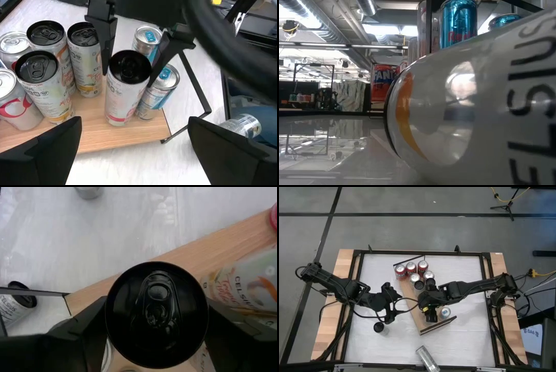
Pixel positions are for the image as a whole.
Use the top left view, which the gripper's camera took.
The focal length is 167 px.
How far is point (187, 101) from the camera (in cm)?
44.5
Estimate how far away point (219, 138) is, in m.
0.077
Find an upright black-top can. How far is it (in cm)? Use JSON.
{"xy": [127, 88], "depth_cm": 20.8}
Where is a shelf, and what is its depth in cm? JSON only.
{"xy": [106, 136], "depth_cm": 33.3}
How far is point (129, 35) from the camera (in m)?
0.548
